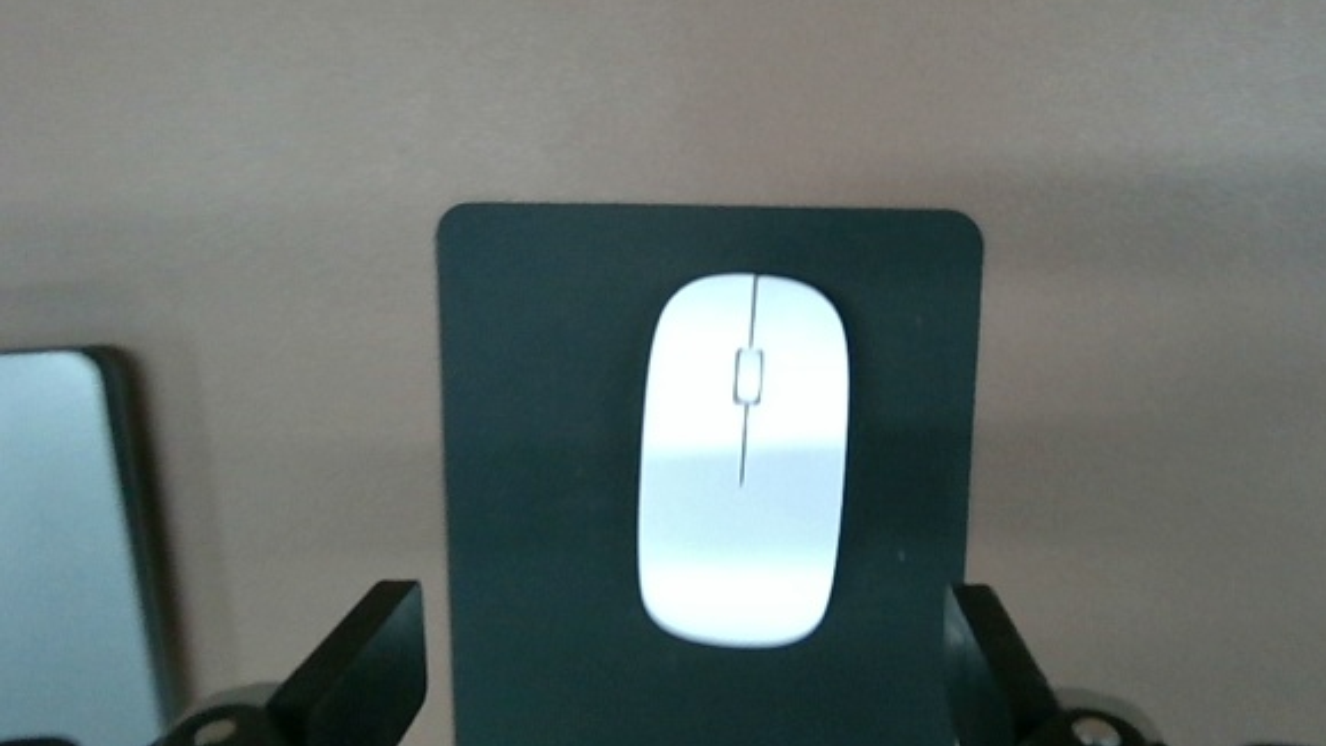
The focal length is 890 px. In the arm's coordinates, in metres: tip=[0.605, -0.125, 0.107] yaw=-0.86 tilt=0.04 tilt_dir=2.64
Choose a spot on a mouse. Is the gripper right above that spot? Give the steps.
Mouse: pixel (743, 458)
Going straight down, the gripper lands at: (716, 483)
Gap right in the picture ~ 0.009 m
Gap up in the picture ~ 0.007 m
Picture right, in the arm's axes = (cos(yaw), sin(yaw)) = (cos(-0.86), sin(-0.86)) = (0.652, -0.758)
Picture up, in the arm's axes = (-sin(yaw), cos(yaw)) = (0.758, 0.652)
Move = gap right * picture right + gap up * picture up = 0.009 * (0.652, -0.758) + 0.007 * (0.758, 0.652) = (0.011, -0.002) m
New position = tip + move = (0.605, -0.125) + (0.011, -0.002) = (0.616, -0.127) m
Distance to move = sqrt(0.011**2 + (-0.002)**2) = 0.011 m
Lined up (within 0.02 m)? 0.011 < 0.02, so yes
